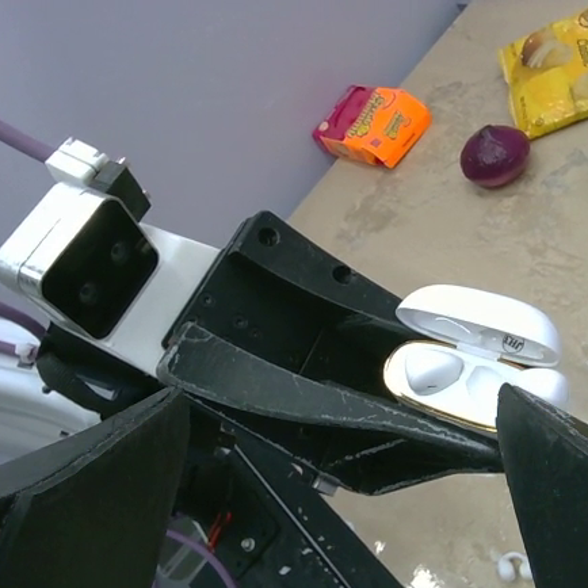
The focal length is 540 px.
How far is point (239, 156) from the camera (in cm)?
76.2
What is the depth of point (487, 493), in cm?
45.7
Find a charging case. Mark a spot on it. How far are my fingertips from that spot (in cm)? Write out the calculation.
Where the fingertips would meet: pixel (340, 397), depth ≈ 14.9 cm
Charging case: pixel (492, 338), depth ≈ 15.7 cm
Ahead = object depth − fingertip depth = 15.7 − 14.9 = 0.8 cm
Right of the fingertips ≈ 4.5 cm
Down from the fingertips ≈ -1.6 cm
Total distance = √(ahead² + right² + down²) = √(0.8² + 4.5² + (-1.6)²) = 4.8 cm
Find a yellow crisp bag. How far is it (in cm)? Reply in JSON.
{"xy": [568, 71], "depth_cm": 60.7}
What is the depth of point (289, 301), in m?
0.21
